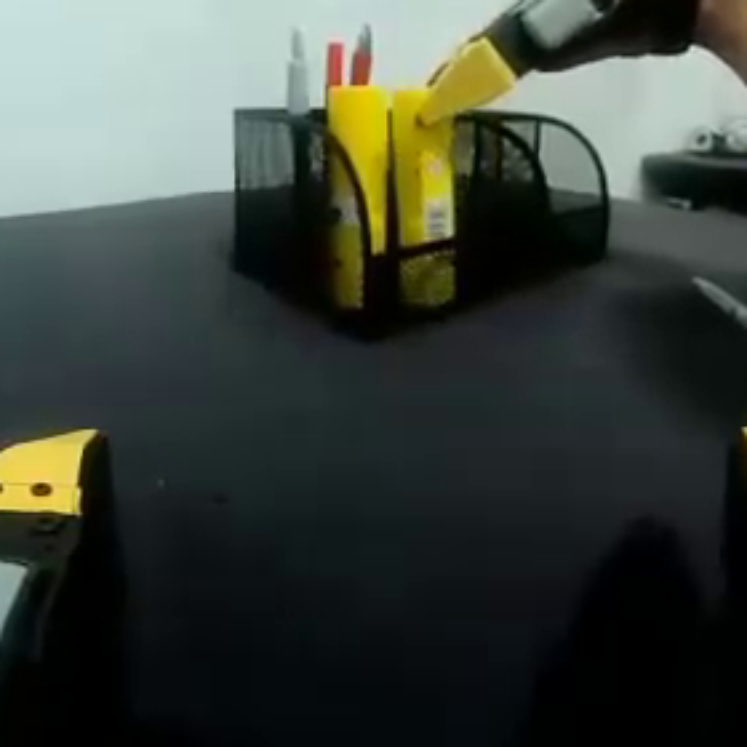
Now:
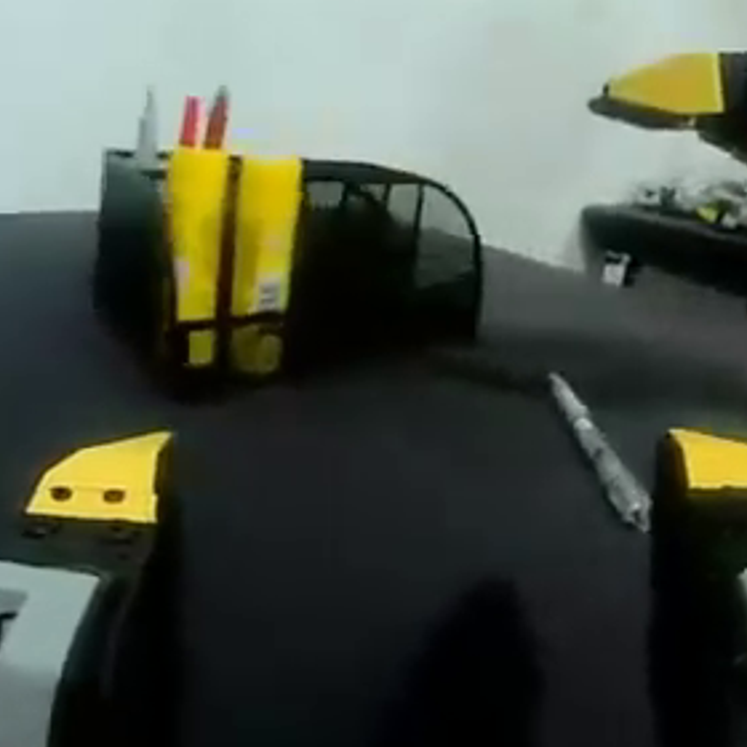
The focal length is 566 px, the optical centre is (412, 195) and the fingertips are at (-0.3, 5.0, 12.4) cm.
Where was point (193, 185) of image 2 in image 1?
[348, 121]
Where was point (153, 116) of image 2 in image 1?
[301, 59]
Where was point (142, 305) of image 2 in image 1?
[307, 252]
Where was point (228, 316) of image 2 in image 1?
[398, 249]
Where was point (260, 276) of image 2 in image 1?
[426, 204]
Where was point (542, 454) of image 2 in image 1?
[707, 352]
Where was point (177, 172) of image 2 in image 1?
[332, 110]
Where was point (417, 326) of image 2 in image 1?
[556, 253]
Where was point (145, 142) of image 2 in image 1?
[294, 87]
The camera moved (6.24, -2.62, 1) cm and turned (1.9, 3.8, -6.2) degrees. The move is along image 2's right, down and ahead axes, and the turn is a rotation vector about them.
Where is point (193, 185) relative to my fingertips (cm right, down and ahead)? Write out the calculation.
Same point in image 1: (348, 121)
Lens distortion: too large to triangulate
Estimated depth ~ 25.7 cm
Right of the camera ~ -10.5 cm
Down from the camera ~ -0.5 cm
From the fingertips = (right, down, depth) - fingertips = (-10.5, -0.5, 25.7) - (-0.3, 5.0, 12.4) = (-10.2, -5.5, 13.3) cm
Between the fingers? no
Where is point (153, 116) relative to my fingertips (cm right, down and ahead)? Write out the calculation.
Same point in image 1: (301, 59)
Lens distortion: too large to triangulate
Estimated depth ~ 26.8 cm
Right of the camera ~ -13.4 cm
Down from the camera ~ -4.1 cm
From the fingertips = (right, down, depth) - fingertips = (-13.4, -4.1, 26.8) - (-0.3, 5.0, 12.4) = (-13.1, -9.1, 14.4) cm
Between the fingers? no
